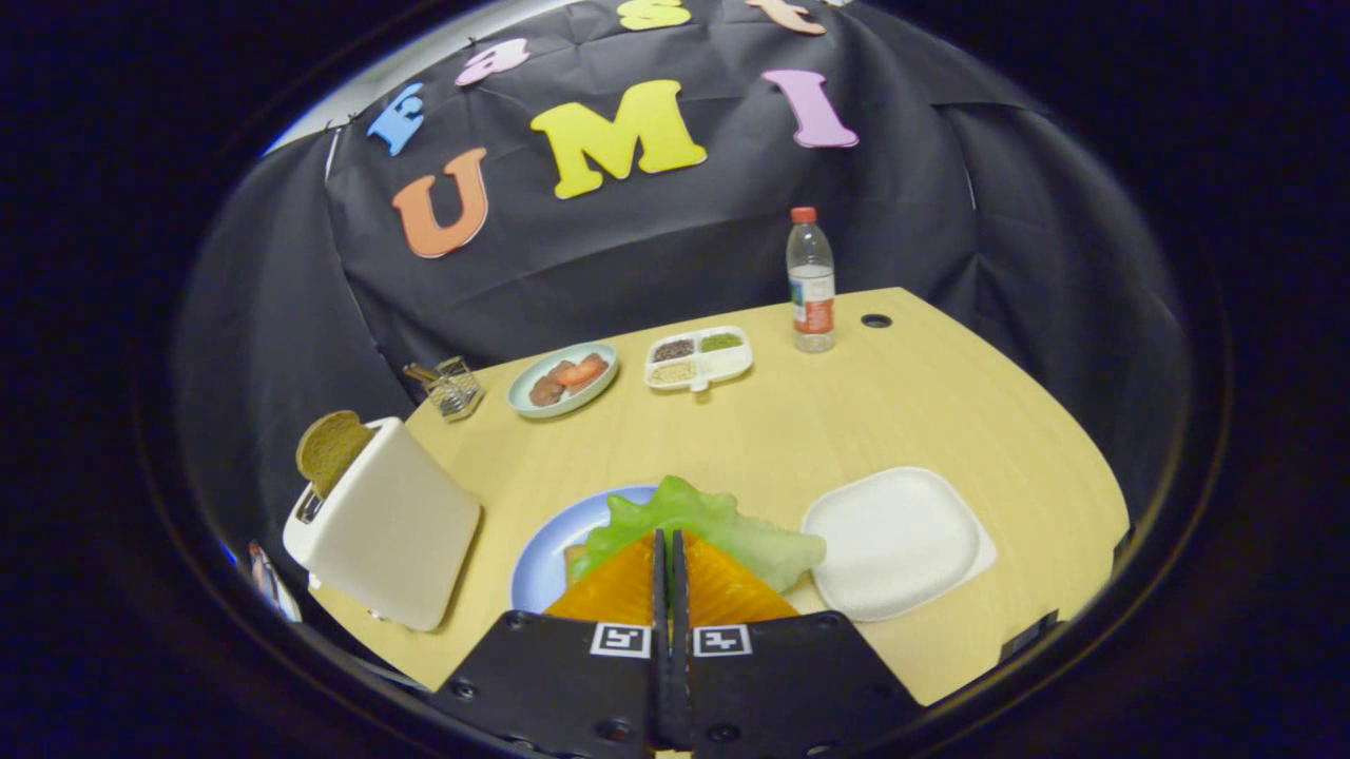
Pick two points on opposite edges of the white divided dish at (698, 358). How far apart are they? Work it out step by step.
Physical size: about 16.6 cm
Opposite edges: (643, 372), (752, 350)
Size in the image = sqrt((752 - 643)^2 + (372 - 350)^2) = 111 px
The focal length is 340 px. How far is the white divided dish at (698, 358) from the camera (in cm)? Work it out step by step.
Distance = focal length * physical size / size in the image = 340 * 16.6 / 111 = 50.8 cm
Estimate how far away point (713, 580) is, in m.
0.097
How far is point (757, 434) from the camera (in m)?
0.361
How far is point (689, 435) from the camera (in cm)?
38.6
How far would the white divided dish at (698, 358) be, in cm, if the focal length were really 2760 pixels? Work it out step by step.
Distance = focal length * physical size / size in the image = 2760 * 16.6 / 111 = 412.8 cm
